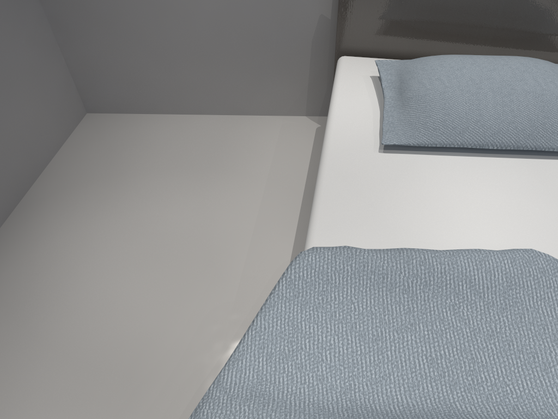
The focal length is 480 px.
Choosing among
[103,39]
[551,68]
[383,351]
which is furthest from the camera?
[103,39]

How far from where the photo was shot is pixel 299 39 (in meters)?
2.05

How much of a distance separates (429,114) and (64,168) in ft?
5.22

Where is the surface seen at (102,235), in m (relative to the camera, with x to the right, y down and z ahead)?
(-0.70, 0.10, 1.93)

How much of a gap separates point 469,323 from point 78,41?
194 centimetres

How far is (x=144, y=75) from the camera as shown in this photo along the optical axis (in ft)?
7.34

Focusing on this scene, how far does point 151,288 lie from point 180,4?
3.74 ft

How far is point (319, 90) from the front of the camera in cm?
224

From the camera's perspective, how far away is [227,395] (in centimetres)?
105

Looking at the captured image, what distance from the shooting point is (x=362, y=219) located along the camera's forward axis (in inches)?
55.0

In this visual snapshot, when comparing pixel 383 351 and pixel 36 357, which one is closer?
pixel 383 351

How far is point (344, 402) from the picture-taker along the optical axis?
102 centimetres

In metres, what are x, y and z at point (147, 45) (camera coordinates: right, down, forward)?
(-0.58, -0.72, 2.12)

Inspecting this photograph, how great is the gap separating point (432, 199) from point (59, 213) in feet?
4.88

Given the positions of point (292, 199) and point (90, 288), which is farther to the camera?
point (292, 199)

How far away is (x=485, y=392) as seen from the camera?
104 centimetres

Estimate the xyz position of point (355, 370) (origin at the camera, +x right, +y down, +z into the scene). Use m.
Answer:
(0.17, 0.36, 1.08)

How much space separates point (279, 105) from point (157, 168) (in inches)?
25.6

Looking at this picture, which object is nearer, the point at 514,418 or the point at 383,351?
the point at 514,418

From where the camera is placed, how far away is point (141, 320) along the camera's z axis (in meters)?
1.68

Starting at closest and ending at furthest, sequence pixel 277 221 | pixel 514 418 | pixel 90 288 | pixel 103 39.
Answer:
pixel 514 418 < pixel 90 288 < pixel 277 221 < pixel 103 39

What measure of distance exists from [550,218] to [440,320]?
0.51 m

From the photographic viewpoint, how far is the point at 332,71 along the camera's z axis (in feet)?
7.09
